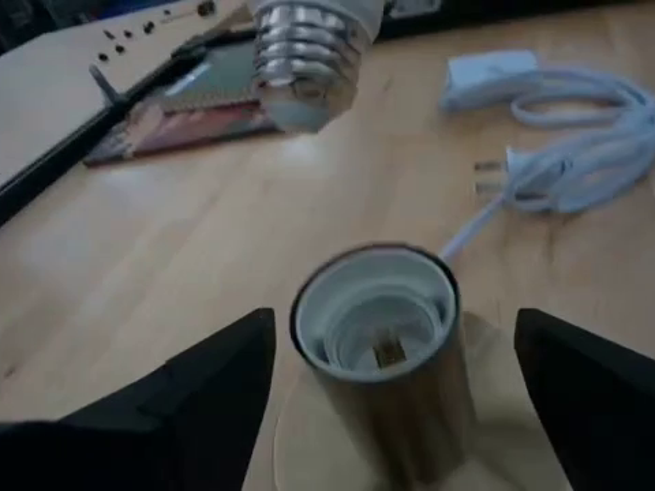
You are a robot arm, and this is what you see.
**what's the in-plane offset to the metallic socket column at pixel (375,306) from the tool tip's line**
0.4 cm to the left, 0.0 cm up

